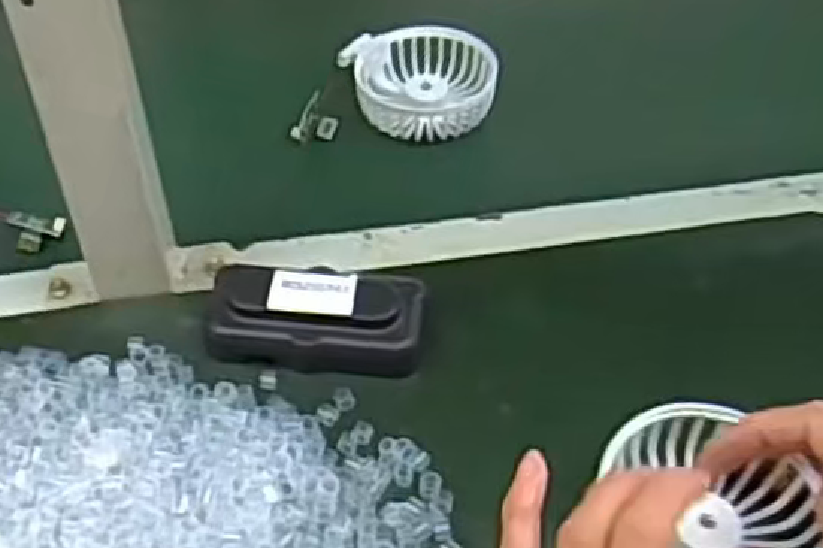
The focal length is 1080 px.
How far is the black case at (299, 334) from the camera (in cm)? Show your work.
Opposite edges: (204, 313), (424, 327)
Physical span ≈ 10.8 cm
Apparent span = √((424 − 204)² + (327 − 313)²) = 220 px
Distance = focal length × physical span / apparent span = 1080 × 10.8 / 220 = 53.0 cm
